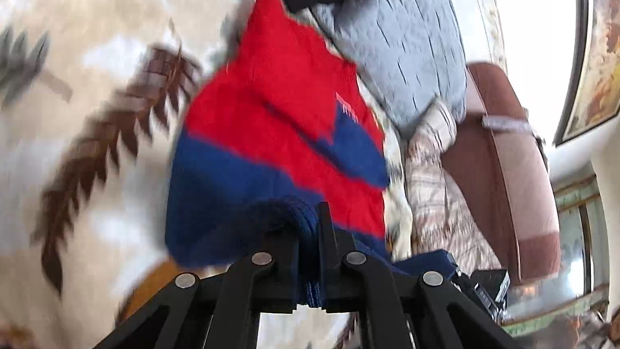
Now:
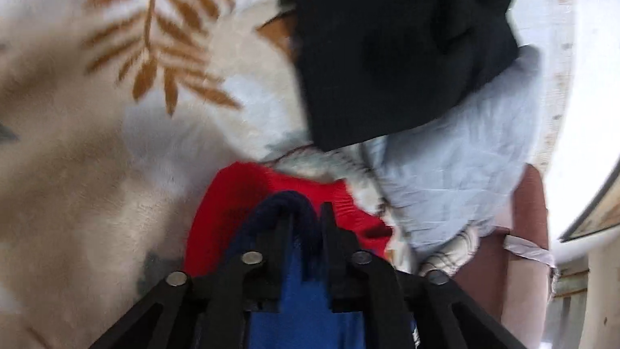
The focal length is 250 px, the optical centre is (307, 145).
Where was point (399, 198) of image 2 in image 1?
[358, 57]
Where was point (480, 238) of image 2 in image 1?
[458, 125]
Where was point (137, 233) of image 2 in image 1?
[223, 7]
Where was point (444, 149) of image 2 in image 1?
[372, 13]
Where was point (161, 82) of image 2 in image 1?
out of view
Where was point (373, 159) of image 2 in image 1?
[330, 29]
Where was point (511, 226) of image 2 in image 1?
[483, 108]
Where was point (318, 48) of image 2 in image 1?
out of view
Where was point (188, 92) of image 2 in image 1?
out of view
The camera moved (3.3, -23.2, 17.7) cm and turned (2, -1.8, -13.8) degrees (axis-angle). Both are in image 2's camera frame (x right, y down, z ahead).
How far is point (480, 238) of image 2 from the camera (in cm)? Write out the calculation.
Match in image 1: (458, 125)
Lens distortion: too large to triangulate
Depth ≈ 71.1 cm
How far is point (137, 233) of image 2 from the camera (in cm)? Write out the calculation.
Match in image 1: (223, 7)
Lens distortion: too large to triangulate
Depth ≈ 10.2 cm
